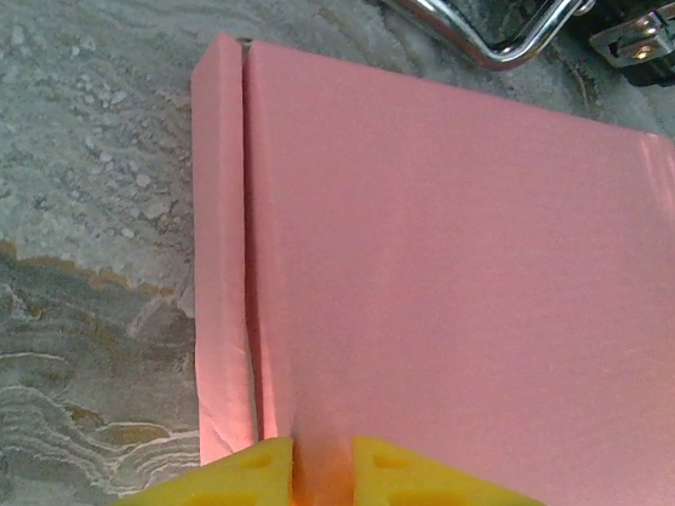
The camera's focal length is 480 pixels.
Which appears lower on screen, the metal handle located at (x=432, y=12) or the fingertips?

The fingertips

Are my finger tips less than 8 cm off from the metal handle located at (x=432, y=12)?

No

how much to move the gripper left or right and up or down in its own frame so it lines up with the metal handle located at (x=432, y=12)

Right 3.6 cm and up 8.6 cm

